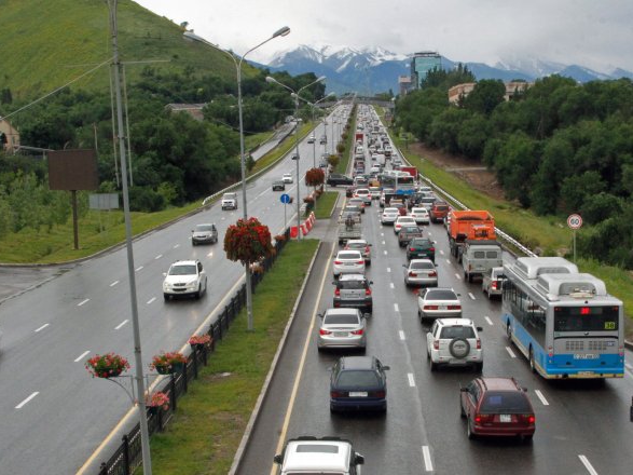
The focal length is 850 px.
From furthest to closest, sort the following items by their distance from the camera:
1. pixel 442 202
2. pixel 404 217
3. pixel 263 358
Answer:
1. pixel 442 202
2. pixel 404 217
3. pixel 263 358

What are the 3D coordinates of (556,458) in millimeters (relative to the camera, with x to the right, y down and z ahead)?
(5153, 4730, 17983)

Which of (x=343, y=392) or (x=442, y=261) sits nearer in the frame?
(x=343, y=392)

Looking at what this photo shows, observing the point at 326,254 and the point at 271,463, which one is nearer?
the point at 271,463

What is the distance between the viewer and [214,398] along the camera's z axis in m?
22.9

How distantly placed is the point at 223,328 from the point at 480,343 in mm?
10098

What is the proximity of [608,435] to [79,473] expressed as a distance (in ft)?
38.9

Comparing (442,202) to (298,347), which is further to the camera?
(442,202)

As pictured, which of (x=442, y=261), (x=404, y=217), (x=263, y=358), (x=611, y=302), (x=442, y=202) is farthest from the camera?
(x=442, y=202)

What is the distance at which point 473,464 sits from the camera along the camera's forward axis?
701 inches

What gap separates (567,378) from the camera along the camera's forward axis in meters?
23.4

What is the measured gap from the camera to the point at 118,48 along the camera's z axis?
15377mm

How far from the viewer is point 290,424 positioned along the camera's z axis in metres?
20.9

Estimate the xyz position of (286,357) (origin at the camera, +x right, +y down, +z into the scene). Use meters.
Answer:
(-0.99, 3.96, 28.07)

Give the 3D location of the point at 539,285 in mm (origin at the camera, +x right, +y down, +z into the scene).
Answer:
(6564, 1413, 24702)

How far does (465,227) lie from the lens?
5260cm

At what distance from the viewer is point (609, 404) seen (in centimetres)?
2195

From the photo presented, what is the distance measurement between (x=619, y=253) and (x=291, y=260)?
29318 mm

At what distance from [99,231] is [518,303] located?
47875 mm

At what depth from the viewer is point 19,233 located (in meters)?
63.5

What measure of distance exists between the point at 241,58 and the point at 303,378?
48.3 feet

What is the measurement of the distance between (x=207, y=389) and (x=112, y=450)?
4.60 meters

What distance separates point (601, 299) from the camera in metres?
22.6
